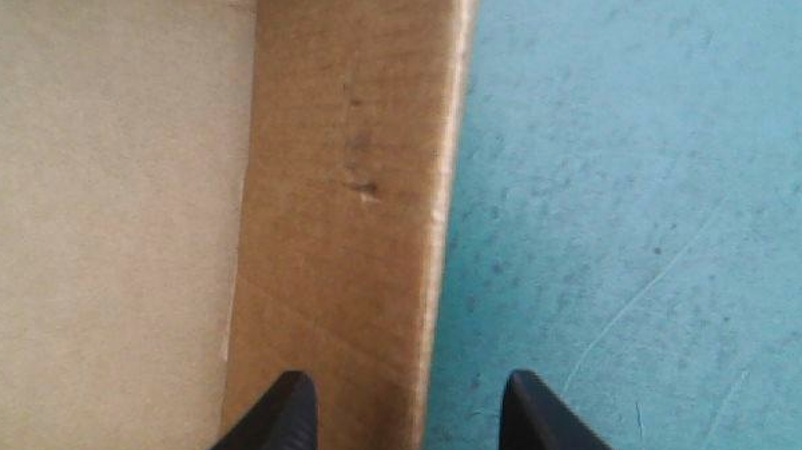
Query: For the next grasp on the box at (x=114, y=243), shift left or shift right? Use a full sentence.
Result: With respect to the fingers, the box is located on the left.
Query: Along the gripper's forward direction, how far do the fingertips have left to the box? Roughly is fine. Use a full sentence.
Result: The box lies ahead of the gripper tips, along the gripper axis, by 4 inches.
